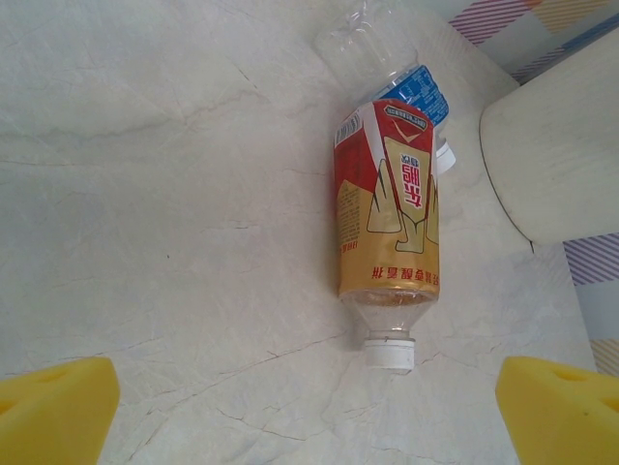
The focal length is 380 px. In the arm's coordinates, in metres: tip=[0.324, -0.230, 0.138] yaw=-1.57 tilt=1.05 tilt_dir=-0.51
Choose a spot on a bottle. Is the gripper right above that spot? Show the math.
Bottle: at (383, 152)
Spot straight below the gripper: (142, 386)
Error right in the image: about 0.111 m
Error up in the image: about 0.143 m
Image right, in the arm's axes = (cos(yaw), sin(yaw)) = (cos(-1.57), sin(-1.57)) = (0.001, -1.000)
Image up, in the arm's axes = (-sin(yaw), cos(yaw)) = (1.000, 0.001)
Move = error right * image right + error up * image up = 0.111 * (0.001, -1.000) + 0.143 * (1.000, 0.001) = (0.143, -0.111) m
New position = tip + move = (0.324, -0.230) + (0.143, -0.111) = (0.467, -0.341) m
Length of the move = sqrt(0.143^2 + (-0.111)^2) = 0.181 m
Lined up (within 0.02 m)? 0.181 >= 0.02, so no
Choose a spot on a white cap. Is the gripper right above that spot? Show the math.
White cap: at (394, 354)
Spot straight below the gripper: (142, 386)
Error right in the image: about 0.128 m
Error up in the image: about 0.018 m
Image right, in the arm's axes = (cos(yaw), sin(yaw)) = (cos(-1.57), sin(-1.57)) = (0.001, -1.000)
Image up, in the arm's axes = (-sin(yaw), cos(yaw)) = (1.000, 0.001)
Move = error right * image right + error up * image up = 0.128 * (0.001, -1.000) + 0.018 * (1.000, 0.001) = (0.018, -0.128) m
New position = tip + move = (0.324, -0.230) + (0.018, -0.128) = (0.342, -0.358) m
Length of the move = sqrt(0.018^2 + (-0.128)^2) = 0.129 m
Lined up (within 0.02 m)? 0.129 >= 0.02, so no
